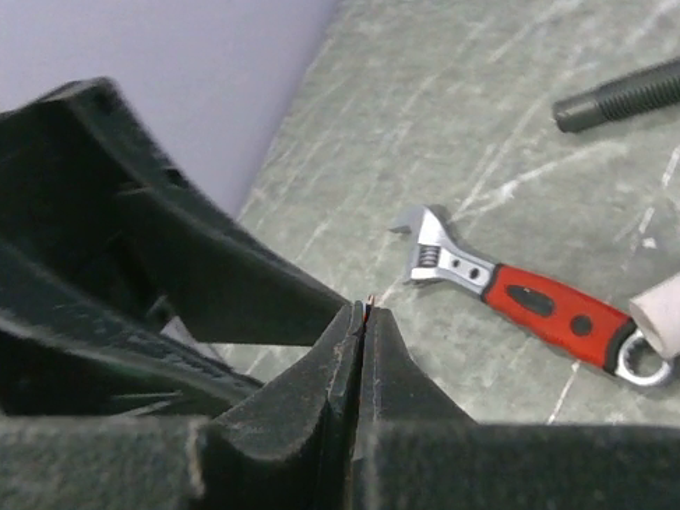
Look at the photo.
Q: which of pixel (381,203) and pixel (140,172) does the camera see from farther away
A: pixel (381,203)
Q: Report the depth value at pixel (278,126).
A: 79 centimeters
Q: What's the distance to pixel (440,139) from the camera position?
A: 51 centimeters
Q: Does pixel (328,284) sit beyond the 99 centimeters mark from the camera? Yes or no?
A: no
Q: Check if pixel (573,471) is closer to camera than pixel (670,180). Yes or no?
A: yes
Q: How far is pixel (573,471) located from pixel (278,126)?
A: 78 centimeters
